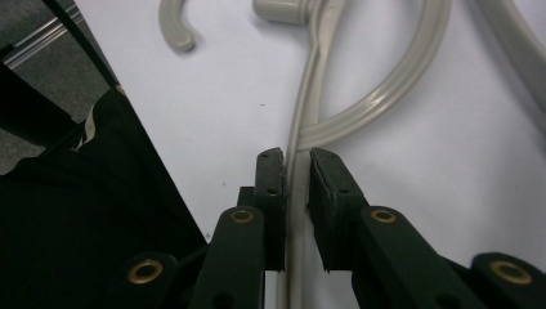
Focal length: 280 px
- camera range to point 175,124: 5.1 in
- closer: point 480,242 or point 229,56: point 480,242
- deeper of point 353,213 and point 438,14: point 438,14
- distance from point 229,56 to point 175,124: 1.6 in
- point 517,193 distance to camera: 4.0 in
